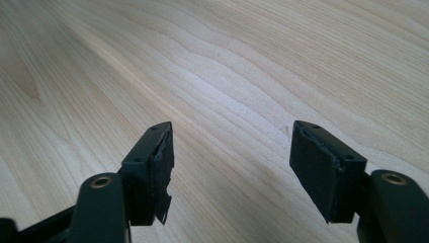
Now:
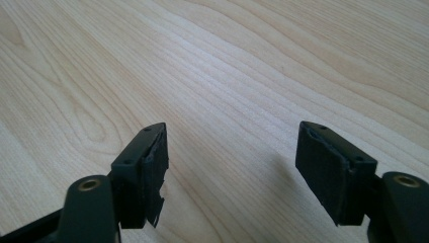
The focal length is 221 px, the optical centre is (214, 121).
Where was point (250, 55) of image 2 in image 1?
[254, 112]
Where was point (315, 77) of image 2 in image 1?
hidden
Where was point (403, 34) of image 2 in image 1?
[415, 91]
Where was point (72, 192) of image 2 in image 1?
on the gripper
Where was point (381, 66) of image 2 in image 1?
[391, 127]
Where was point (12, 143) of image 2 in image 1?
[22, 202]
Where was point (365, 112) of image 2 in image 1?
hidden
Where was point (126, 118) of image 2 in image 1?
hidden
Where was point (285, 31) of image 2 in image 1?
[290, 87]
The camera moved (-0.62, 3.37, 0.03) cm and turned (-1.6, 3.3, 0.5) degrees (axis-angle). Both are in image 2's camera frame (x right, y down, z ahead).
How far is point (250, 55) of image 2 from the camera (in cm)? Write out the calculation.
In image 1: (254, 112)
Lens distortion: small
Without the rotation = (254, 112) rotated by (1.6, -3.3, -0.5) degrees = (241, 106)
Disparity in y = 106 − 55 = 51 px
Pixels from centre = 106 − 121 = -15 px
Depth = (focal length × move down − pixels from centre × move ahead) / disparity = (221 × 3.37 − (-15) × 0.03) / 51 = (744.77 − (-0.45)) / 51 = 745.22 / 51 = 14.6 cm
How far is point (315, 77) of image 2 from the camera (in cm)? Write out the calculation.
In image 1: hidden, so can't triangulate
Depth ≈ 13.6 cm
